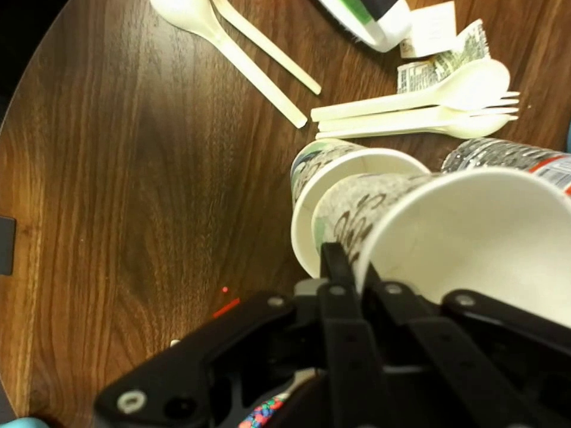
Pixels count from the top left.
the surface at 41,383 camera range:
15.7 inches.
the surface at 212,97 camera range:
13.1 inches.
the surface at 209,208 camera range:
14.3 inches.
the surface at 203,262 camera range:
14.8 inches.
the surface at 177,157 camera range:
13.6 inches.
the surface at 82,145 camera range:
13.1 inches.
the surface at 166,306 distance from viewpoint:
15.2 inches.
